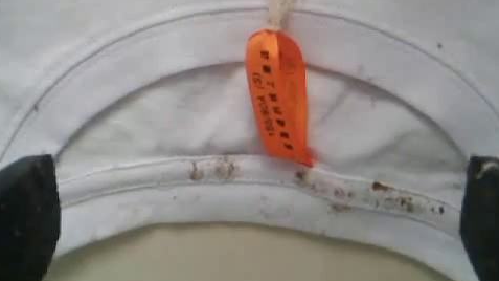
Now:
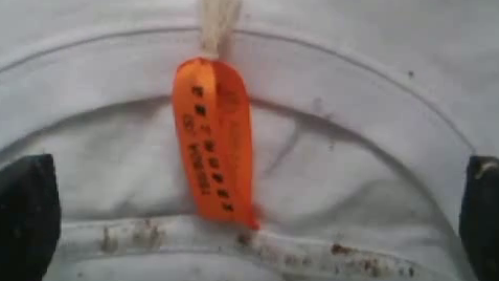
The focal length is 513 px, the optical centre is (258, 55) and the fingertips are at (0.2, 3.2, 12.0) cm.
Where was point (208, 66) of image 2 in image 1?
[273, 36]
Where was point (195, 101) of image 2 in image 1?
[262, 62]
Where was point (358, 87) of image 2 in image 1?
[394, 56]
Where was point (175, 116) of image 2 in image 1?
[247, 74]
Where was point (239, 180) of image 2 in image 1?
[296, 127]
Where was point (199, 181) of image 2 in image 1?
[266, 125]
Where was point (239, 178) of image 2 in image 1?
[296, 126]
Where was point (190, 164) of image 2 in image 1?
[259, 111]
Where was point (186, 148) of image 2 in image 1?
[256, 99]
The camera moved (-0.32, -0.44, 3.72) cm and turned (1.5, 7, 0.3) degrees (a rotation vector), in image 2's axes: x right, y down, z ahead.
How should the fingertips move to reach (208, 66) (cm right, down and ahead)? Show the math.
Match in image 1: (273, 36)
Lens distortion: small
With the camera's turn undone = (273, 36) rotated by (-1.5, -7, -0.3) degrees = (210, 49)
Parallax in y = 49 − 66 = -17 px
Pixels from centre = 49 − 55 = -6 px
Depth = (focal length × move down − pixels from centre × move ahead) / parallax = (513 × (-0.44) − (-6) × 3.72) / (-17) = (-225.72 − (-22.32)) / (-17) = -203.4 / (-17) = 12.0 cm
Right of the camera = (x − centre x) × depth / focal length = (208 − 258) × 12.0 / 513 = -1.2 cm
Down from the camera = (y − centre y) × depth / focal length = (66 − 55) × 12.0 / 513 = 0.3 cm
From the fingertips = (right, down, depth) − fingertips = (-1.2, 0.3, 12.0) − (0.2, 3.2, 12.0) = (-1.4, -2.9, 0.0) cm
Between the fingers? no
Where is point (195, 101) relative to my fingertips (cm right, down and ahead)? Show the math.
Match in image 1: (262, 62)
Lens distortion: small
With the camera's turn undone = (262, 62) rotated by (-1.5, -7, -0.3) degrees = (199, 76)
Parallax in y = 76 − 101 = -25 px
Pixels from centre = 76 − 55 = 21 px
Depth = (focal length × move down − pixels from centre × move ahead) / parallax = (513 × (-0.44) − 21 × 3.72) / (-25) = (-225.72 − 78.12) / (-25) = -303.84 / (-25) = 12.2 cm
Right of the camera = (x − centre x) × depth / focal length = (195 − 258) × 12.2 / 513 = -1.5 cm
Down from the camera = (y − centre y) × depth / focal length = (101 − 55) × 12.2 / 513 = 1.1 cm
From the fingertips = (right, down, depth) − fingertips = (-1.5, 1.1, 12.2) − (0.2, 3.2, 12.0) = (-1.7, -2.1, 0.2) cm
Between the fingers? no
